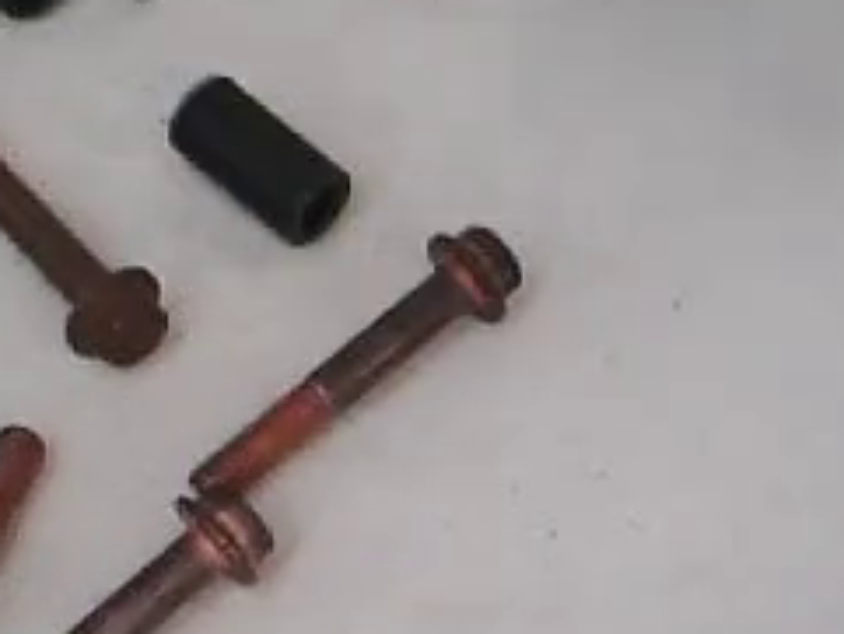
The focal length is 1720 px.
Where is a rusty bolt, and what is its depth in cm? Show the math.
Location: (471, 281)
Opposite edges: (260, 482), (502, 244)
Apparent span = sqrt((502 - 260)^2 + (482 - 244)^2) = 339 px
Physical span: about 6.6 cm
Distance = focal length * physical span / apparent span = 1720 * 6.6 / 339 = 33.5 cm
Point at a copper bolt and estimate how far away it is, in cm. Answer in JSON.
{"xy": [222, 544], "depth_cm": 30.8}
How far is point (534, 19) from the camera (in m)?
0.380
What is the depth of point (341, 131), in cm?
36.6
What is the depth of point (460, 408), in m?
0.339
